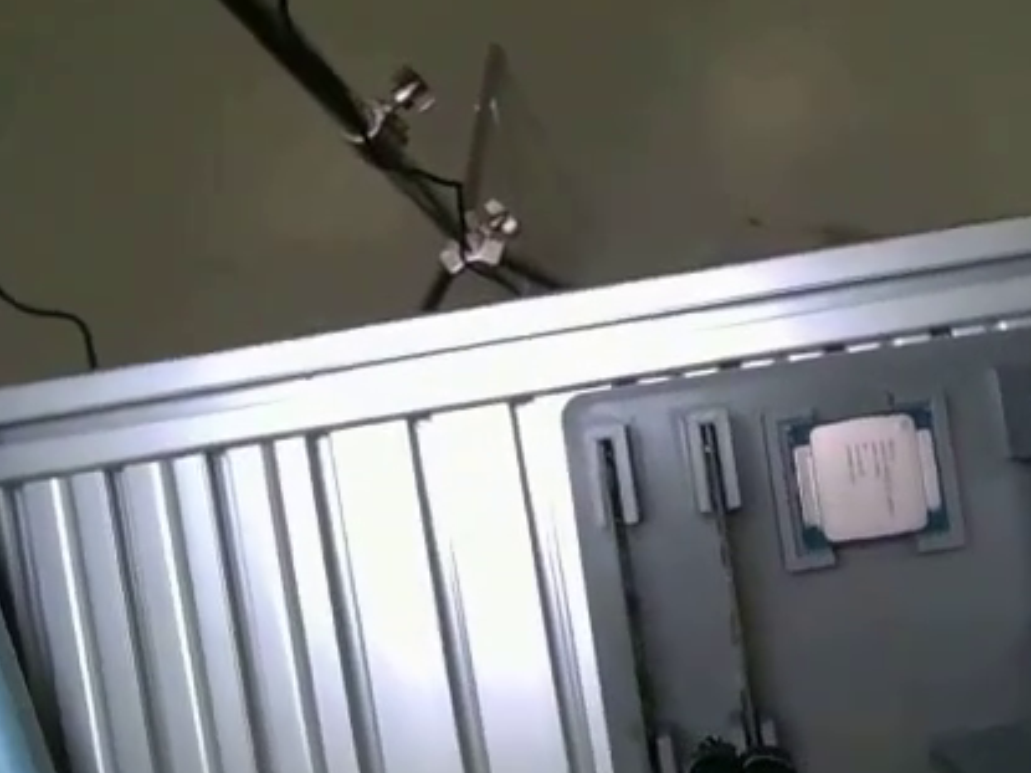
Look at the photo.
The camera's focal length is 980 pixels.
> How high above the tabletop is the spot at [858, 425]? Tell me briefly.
Its height is 23 mm.
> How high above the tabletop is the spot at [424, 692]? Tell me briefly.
Its height is 0 mm.
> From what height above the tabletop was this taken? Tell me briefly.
It's 366 mm up.
